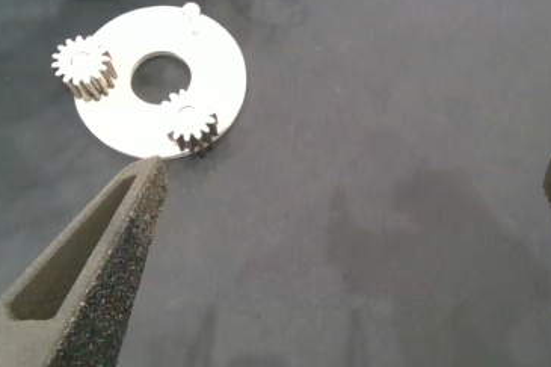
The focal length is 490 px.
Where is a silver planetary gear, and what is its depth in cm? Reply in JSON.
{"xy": [83, 61], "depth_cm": 38.0}
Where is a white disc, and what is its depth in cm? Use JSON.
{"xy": [154, 32], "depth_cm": 40.7}
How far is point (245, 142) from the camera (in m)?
0.40
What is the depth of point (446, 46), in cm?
43.7
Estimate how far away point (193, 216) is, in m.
0.38
